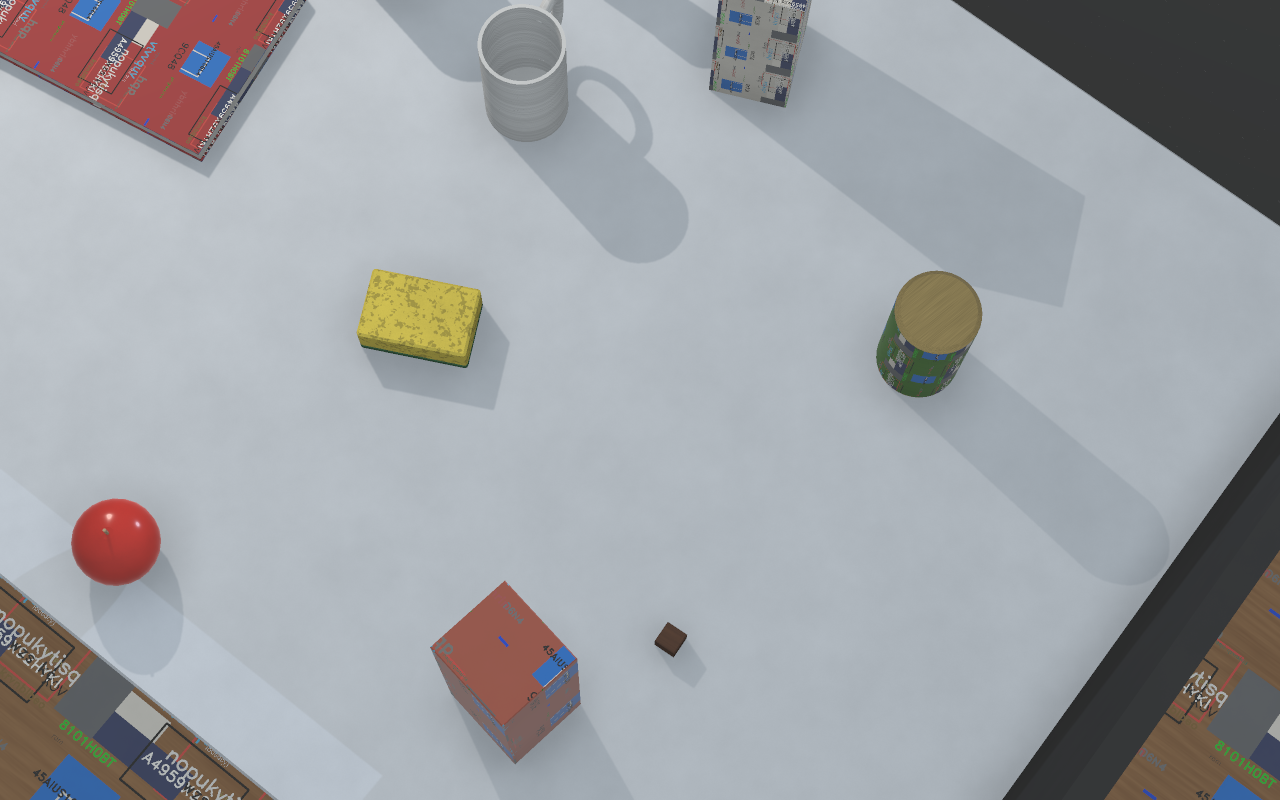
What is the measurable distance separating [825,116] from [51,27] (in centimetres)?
64.5

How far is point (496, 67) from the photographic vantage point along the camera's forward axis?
1755 mm

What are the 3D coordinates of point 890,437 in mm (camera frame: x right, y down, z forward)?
(199, 30, 1699)

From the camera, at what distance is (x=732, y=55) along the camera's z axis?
1709 mm

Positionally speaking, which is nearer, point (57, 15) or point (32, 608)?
point (57, 15)

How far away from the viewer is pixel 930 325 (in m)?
1.597

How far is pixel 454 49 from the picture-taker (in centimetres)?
178.8

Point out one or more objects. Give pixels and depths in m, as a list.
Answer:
- sponge [420, 318]: 1.686 m
- block [670, 639]: 1.632 m

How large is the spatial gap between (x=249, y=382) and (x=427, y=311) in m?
0.155

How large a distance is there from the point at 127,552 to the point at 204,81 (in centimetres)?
40.7

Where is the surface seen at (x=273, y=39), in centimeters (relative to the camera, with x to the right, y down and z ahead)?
(-30.5, -30.0, 177.8)

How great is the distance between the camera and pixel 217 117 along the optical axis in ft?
5.742

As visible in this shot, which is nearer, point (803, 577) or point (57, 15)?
point (803, 577)

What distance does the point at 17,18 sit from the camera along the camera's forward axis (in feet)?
5.815

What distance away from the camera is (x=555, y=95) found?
1.705 m

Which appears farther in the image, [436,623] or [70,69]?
[70,69]

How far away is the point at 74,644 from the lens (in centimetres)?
224.8

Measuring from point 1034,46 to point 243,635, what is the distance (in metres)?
0.950
